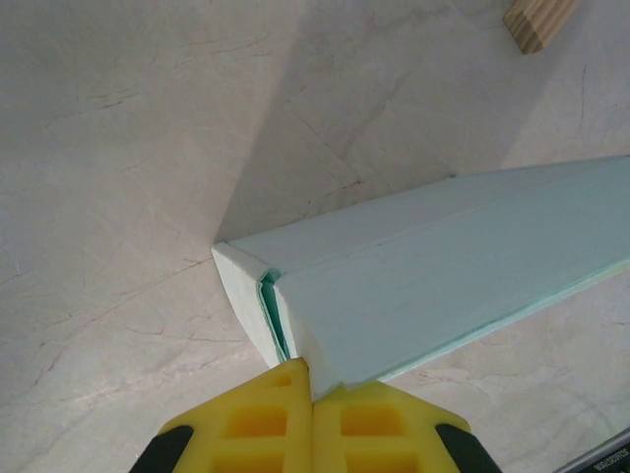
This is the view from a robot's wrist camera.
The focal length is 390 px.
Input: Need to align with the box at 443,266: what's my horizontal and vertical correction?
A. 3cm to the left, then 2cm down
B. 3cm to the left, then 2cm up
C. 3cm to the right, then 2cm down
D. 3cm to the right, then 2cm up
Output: D.
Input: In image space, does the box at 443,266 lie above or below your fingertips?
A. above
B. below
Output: A.
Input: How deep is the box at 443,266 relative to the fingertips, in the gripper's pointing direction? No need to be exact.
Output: 2cm
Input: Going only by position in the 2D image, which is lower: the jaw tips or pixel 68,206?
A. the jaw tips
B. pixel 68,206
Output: A.
